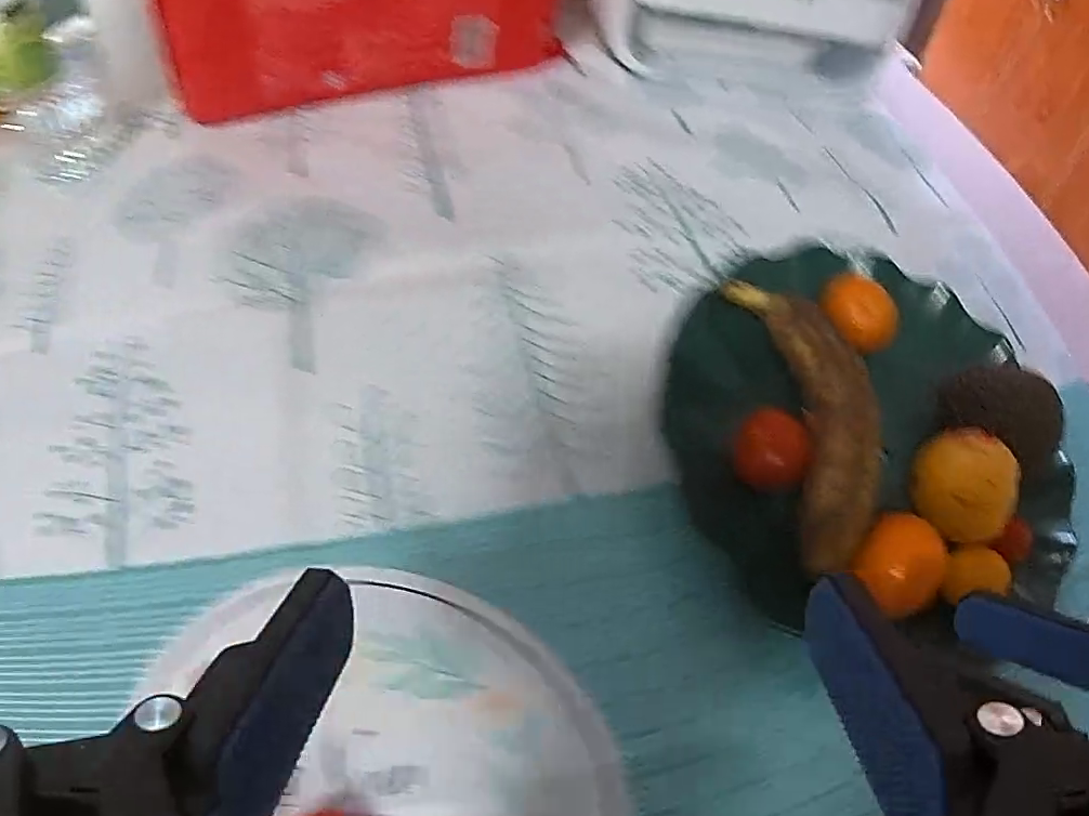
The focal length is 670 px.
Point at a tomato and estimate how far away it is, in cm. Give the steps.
Pixel: (771, 448)
Edges: (753, 487), (791, 413)
Size in the image = sqrt((791 - 753)^2 + (487 - 413)^2) = 83 px
Actual size ≈ 3.6 cm
Distance from the camera = focal length * actual size / size in the image = 670 * 3.6 / 83 = 29.1 cm
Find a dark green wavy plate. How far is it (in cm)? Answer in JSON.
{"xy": [723, 370], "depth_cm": 30.5}
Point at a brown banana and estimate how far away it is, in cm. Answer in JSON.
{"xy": [837, 508], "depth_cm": 25.7}
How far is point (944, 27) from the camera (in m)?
1.674
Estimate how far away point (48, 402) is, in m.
0.268
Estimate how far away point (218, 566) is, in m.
0.243
